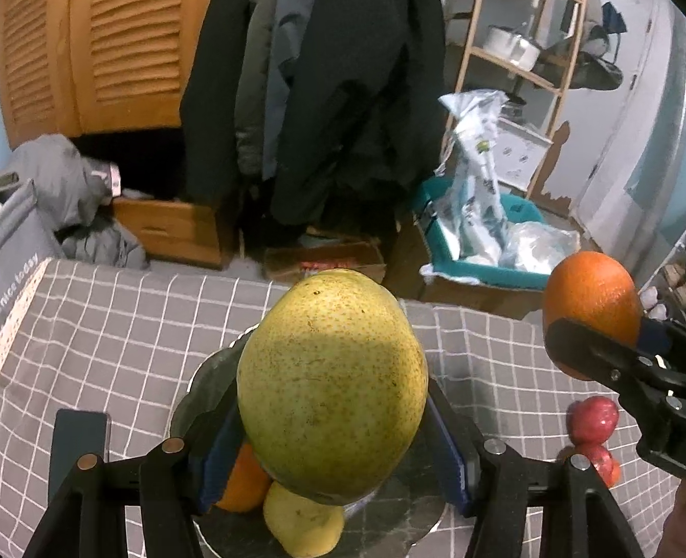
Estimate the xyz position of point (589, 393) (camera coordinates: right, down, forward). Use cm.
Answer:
(38.3, 16.6, 34.8)

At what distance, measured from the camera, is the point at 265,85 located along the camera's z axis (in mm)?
411

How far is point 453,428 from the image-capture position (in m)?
0.081

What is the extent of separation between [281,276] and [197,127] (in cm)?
37.2

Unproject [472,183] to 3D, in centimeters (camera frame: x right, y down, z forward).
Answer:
(23.5, -17.5, 51.6)

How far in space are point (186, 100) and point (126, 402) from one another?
48.2 centimetres

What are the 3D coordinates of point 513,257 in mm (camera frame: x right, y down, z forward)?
(346, -48, 569)

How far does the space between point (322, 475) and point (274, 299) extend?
29.5cm

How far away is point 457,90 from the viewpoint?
1.962ft

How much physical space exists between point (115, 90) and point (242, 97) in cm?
34.7

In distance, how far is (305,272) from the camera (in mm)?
685

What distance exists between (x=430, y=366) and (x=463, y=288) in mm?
270

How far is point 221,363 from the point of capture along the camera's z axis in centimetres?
26.6

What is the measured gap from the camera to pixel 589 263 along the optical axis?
109mm

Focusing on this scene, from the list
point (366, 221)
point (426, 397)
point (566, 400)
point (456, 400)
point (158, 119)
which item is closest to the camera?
point (426, 397)

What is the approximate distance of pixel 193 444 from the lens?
7.0 centimetres

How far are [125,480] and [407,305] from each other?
347 mm

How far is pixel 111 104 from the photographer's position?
471 mm

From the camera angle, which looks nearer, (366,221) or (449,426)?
(449,426)

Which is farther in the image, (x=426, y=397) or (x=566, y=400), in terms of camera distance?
(x=566, y=400)

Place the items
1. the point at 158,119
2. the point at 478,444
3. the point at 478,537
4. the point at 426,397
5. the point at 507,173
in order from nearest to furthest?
the point at 478,537, the point at 478,444, the point at 426,397, the point at 158,119, the point at 507,173

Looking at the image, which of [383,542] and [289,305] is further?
[383,542]

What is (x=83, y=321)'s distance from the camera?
286mm
